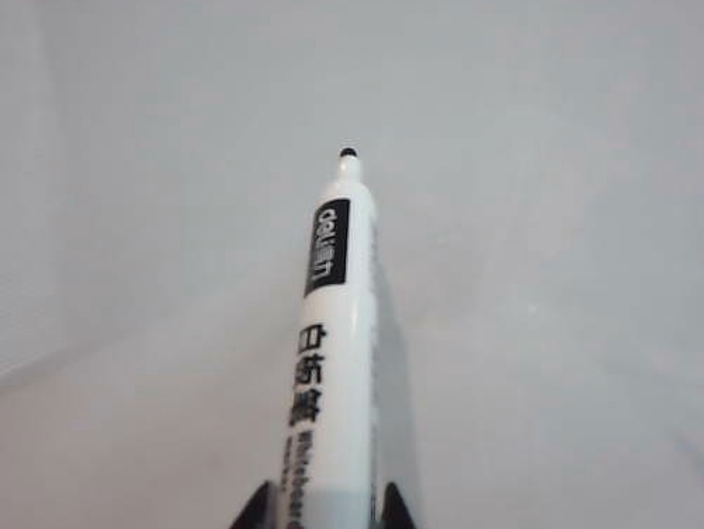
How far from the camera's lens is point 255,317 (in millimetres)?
285

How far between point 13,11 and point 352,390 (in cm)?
29.9

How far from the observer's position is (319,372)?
0.11 meters

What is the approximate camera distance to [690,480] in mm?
203

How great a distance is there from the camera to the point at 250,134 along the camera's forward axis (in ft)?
0.86

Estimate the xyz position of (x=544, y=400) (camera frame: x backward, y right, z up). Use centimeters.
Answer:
(-22.0, 6.7, -4.7)

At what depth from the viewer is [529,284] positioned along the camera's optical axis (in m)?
0.22

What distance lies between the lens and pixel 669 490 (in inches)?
8.13

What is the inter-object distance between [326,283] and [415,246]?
11.1 cm

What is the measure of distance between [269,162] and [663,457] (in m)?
0.18

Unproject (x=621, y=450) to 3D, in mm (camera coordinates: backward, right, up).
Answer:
(-211, 90, -62)

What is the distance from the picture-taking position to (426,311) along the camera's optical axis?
0.24m

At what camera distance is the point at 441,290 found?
0.23m

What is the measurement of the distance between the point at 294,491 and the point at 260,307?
0.19 metres

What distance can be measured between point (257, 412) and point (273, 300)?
6.2 centimetres

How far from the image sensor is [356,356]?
0.379 ft

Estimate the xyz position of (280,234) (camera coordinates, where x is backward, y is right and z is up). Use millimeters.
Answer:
(-264, -29, 12)
